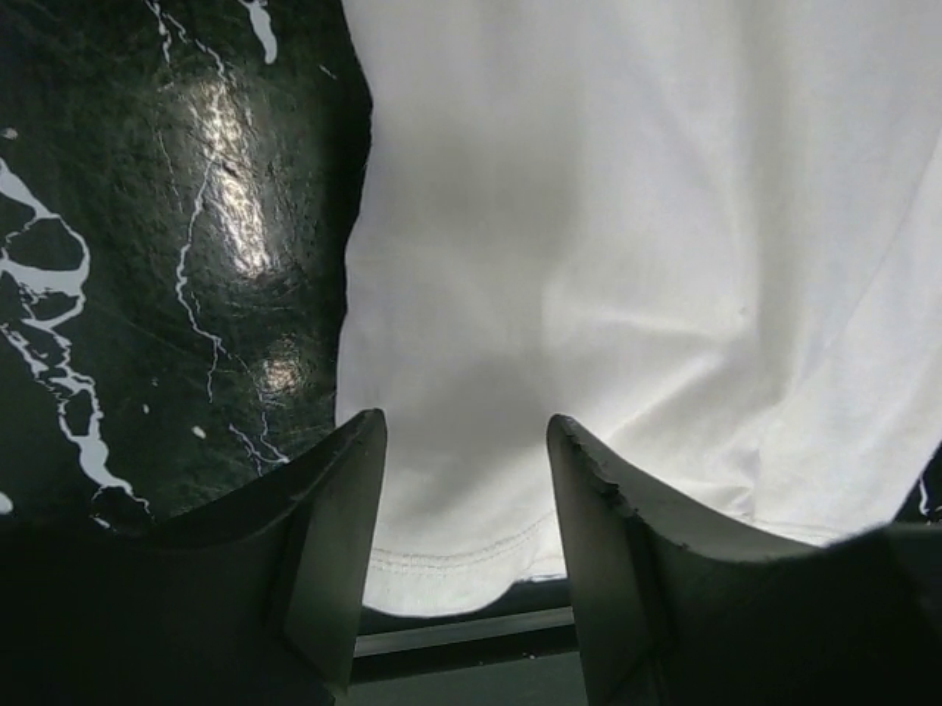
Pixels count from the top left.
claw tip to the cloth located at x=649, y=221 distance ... 2.8 inches
